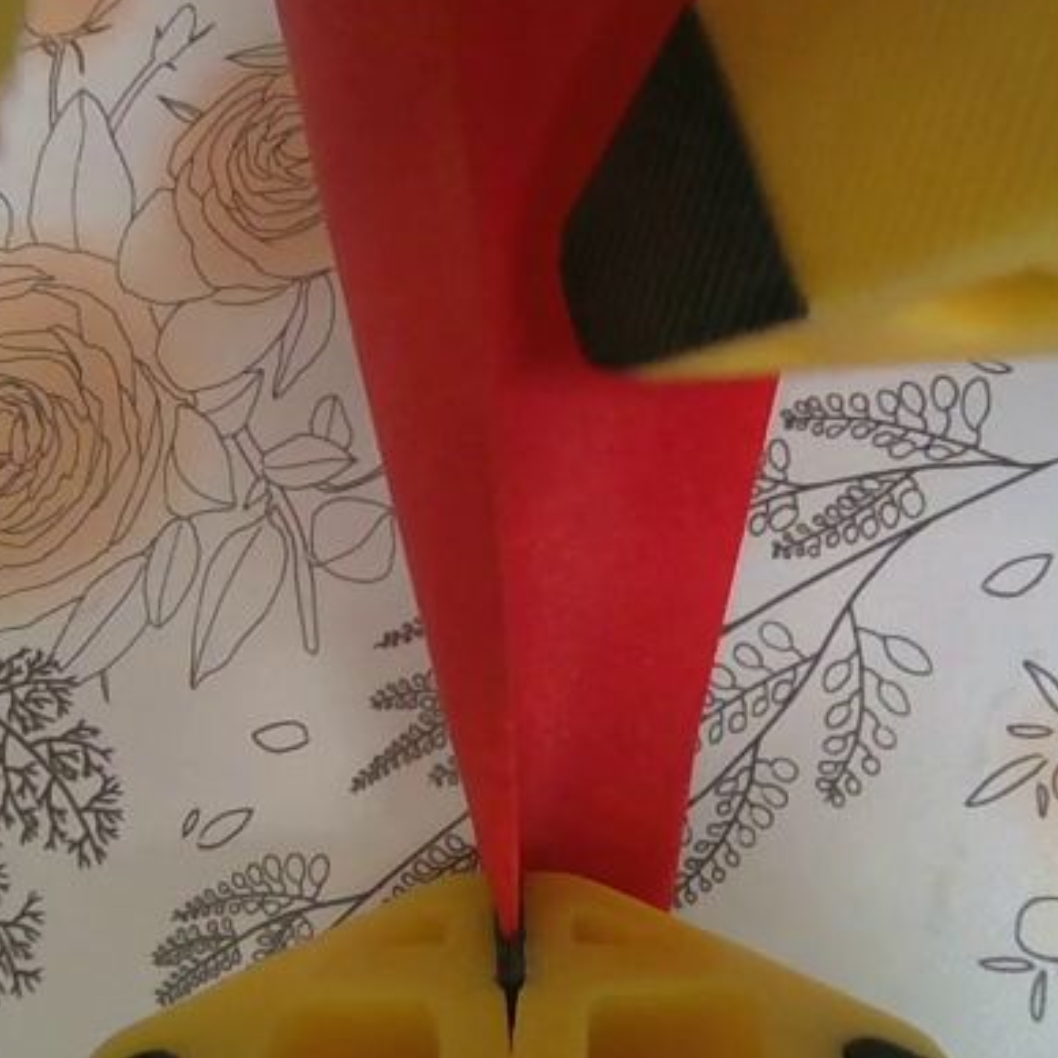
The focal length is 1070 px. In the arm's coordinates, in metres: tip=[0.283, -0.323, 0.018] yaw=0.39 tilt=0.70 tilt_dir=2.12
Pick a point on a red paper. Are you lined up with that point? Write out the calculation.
Red paper: at (538, 568)
Where the gripper would land if lowered straight down: (517, 922)
Gap right in the picture: about 0.004 m
Gap up in the picture: about 0.031 m
Picture right, in the arm's axes = (cos(yaw), sin(yaw)) = (cos(0.39), sin(0.39)) = (0.925, 0.380)
Picture up, in the arm's axes = (-sin(yaw), cos(yaw)) = (-0.380, 0.925)
Move = gap right * picture right + gap up * picture up = 0.004 * (0.925, 0.380) + 0.031 * (-0.380, 0.925) = (-0.008, 0.030) m
Target = tip + move = (0.283, -0.323) + (-0.008, 0.030) = (0.275, -0.293) m
Length of the move = sqrt((-0.008)^2 + 0.030^2) = 0.031 m
Lined up (within 0.02 m)? 0.031 >= 0.02, so no
